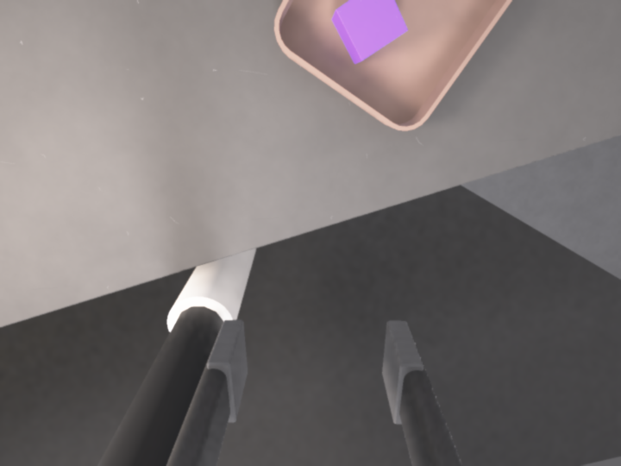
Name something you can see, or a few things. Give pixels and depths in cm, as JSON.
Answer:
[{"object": "cube", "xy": [367, 26], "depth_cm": 34.3}]

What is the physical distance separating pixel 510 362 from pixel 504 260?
29.5 cm

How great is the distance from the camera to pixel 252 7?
1.248 ft

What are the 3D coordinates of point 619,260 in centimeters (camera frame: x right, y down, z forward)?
(130.0, 11.4, 152.7)

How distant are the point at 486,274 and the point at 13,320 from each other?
0.821 metres

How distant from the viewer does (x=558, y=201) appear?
56.08 inches

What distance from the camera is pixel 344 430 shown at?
0.528m

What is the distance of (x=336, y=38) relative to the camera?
39.0cm

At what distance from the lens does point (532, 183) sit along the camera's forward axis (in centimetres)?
139.5

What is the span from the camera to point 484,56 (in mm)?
403

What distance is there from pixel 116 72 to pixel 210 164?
13.8 centimetres

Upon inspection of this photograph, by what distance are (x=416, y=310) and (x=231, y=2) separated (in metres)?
0.598

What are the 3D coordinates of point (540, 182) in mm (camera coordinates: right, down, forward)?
(883, -194, 1394)

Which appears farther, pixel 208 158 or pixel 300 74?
pixel 208 158

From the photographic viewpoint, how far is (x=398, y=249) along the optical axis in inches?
38.12

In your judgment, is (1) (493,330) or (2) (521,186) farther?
(2) (521,186)

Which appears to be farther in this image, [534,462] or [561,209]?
[561,209]

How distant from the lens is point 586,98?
42.2cm
